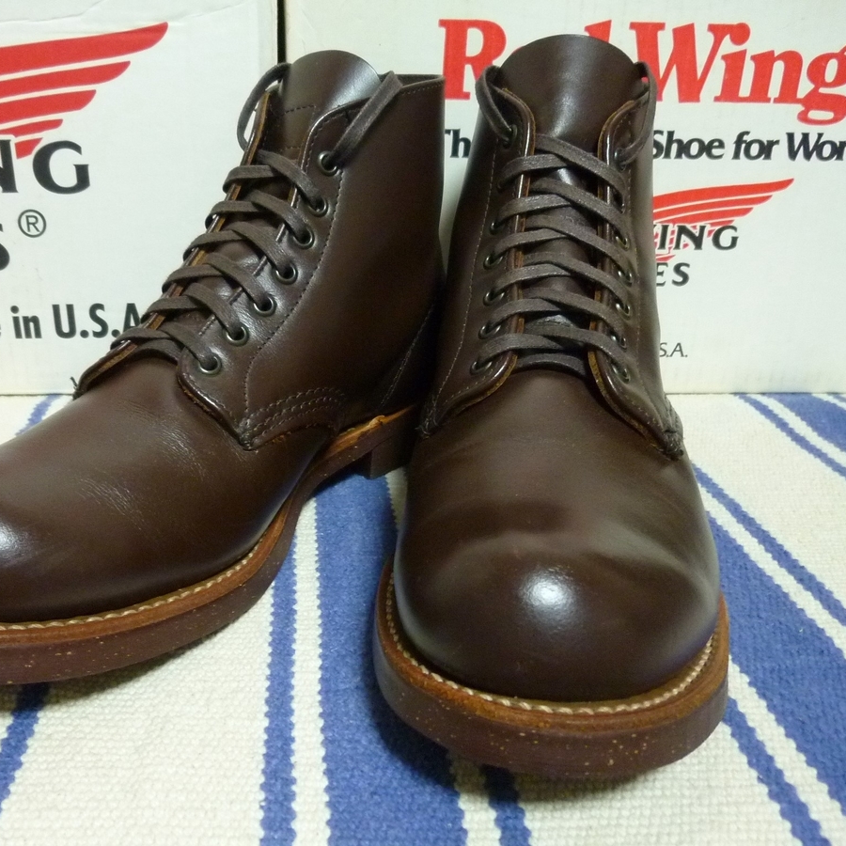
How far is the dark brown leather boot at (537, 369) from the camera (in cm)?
29.4
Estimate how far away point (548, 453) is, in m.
0.24
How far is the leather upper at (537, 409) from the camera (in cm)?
28.9
